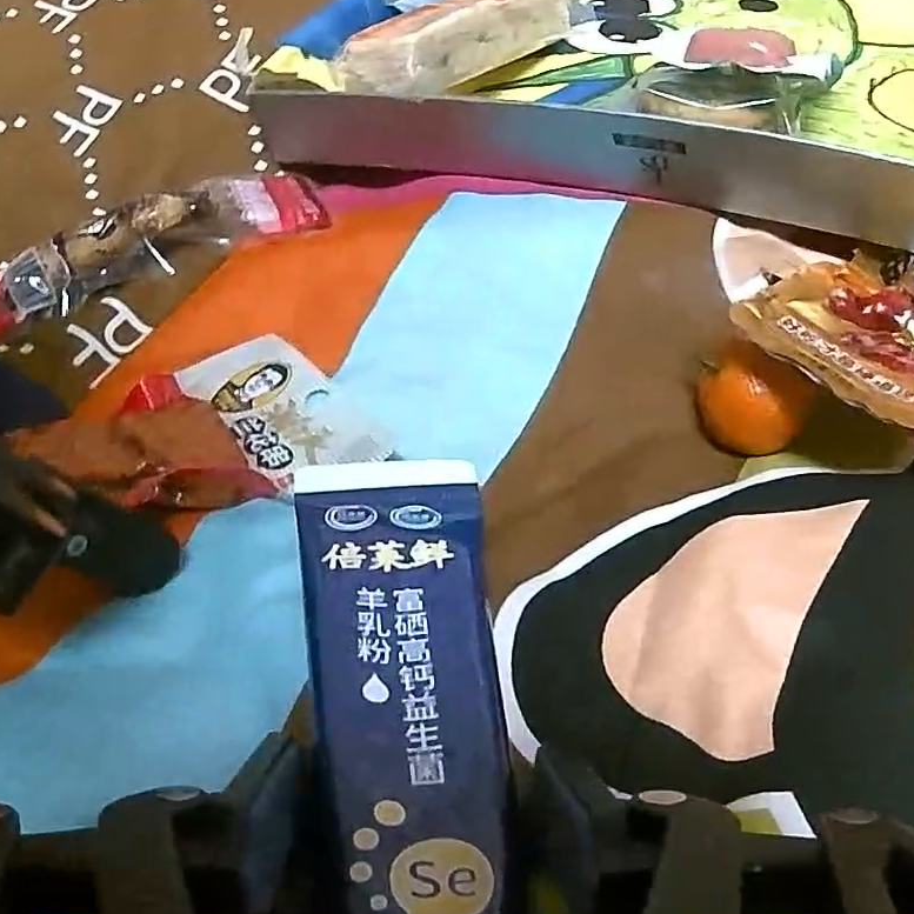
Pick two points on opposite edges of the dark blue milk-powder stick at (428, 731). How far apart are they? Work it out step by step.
Physical size: about 2.9 cm
Endpoints: (315, 738), (500, 727)
Apparent size = sqrt((500 - 315)^2 + (738 - 727)^2) = 185 px
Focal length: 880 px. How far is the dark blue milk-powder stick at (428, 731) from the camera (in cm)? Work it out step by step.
Depth = focal length * physical size / apparent size = 880 * 2.9 / 185 = 13.8 cm
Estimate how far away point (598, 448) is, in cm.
24.4
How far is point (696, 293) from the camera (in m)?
0.252
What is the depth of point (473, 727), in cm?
13.7
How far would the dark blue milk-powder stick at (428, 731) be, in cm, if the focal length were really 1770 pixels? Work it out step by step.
Depth = focal length * physical size / apparent size = 1770 * 2.9 / 185 = 27.7 cm
